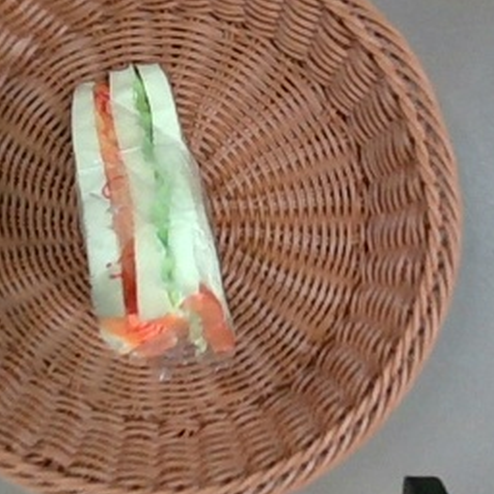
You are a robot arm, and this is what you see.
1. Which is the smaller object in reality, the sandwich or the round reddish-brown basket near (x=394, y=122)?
The sandwich.
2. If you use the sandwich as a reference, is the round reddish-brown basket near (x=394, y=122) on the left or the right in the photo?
Right.
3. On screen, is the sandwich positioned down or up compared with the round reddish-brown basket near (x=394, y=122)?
Down.
